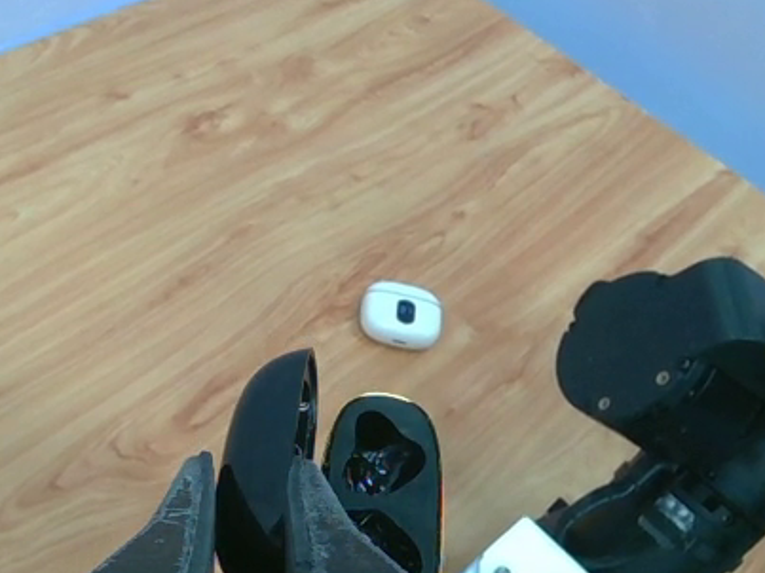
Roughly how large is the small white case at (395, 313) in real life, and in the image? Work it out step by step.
True size ~ 5.4 cm
Edges: (360, 306), (442, 324)
Size in the image = sqrt((442 - 360)**2 + (324 - 306)**2) = 84 px
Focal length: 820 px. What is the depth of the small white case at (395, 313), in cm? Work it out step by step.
Depth = focal length * true size / size in the image = 820 * 5.4 / 84 = 52.7 cm
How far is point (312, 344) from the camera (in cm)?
53.7
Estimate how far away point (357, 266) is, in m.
0.582
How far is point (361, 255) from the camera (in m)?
0.588
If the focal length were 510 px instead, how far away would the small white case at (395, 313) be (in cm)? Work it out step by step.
Depth = focal length * true size / size in the image = 510 * 5.4 / 84 = 32.8 cm
